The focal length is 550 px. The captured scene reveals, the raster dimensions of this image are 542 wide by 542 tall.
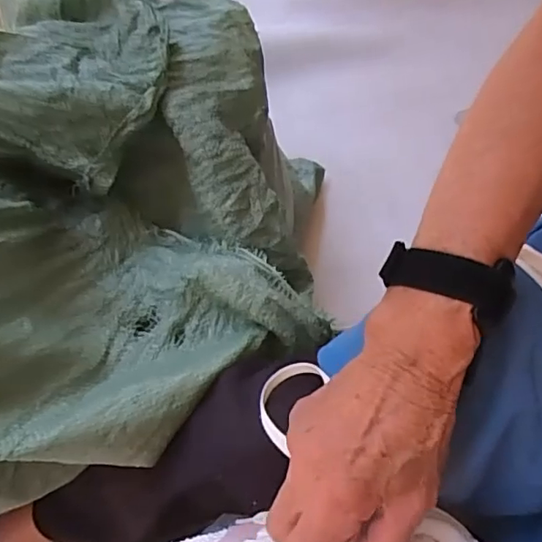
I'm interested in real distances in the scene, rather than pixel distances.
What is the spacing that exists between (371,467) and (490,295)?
0.331 feet

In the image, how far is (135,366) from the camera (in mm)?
444

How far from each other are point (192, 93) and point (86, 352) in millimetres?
253

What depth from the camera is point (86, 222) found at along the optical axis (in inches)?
20.00

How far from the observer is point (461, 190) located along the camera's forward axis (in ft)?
0.87

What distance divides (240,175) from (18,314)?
22.6cm

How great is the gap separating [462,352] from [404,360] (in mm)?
28

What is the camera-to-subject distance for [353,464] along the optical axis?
0.820 ft

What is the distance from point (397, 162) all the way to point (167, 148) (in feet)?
1.55

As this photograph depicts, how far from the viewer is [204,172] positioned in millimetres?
506

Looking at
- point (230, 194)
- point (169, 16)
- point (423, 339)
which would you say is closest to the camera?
point (423, 339)

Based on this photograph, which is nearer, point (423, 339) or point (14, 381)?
point (423, 339)

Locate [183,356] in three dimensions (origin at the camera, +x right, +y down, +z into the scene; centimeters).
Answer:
(-7.0, 6.9, 45.4)

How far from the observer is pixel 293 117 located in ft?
2.83

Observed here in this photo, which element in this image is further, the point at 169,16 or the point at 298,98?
the point at 298,98

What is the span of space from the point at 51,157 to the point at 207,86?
16.0 centimetres

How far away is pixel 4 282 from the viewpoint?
1.289 ft

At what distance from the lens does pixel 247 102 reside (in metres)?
0.55

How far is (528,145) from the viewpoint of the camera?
25.4 centimetres

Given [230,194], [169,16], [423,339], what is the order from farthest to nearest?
[169,16]
[230,194]
[423,339]

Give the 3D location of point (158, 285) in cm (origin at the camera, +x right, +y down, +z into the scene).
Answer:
(-9.7, 1.2, 48.7)

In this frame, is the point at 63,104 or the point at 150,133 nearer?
the point at 63,104

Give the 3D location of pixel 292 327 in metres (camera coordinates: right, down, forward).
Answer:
(0.020, 0.048, 0.470)
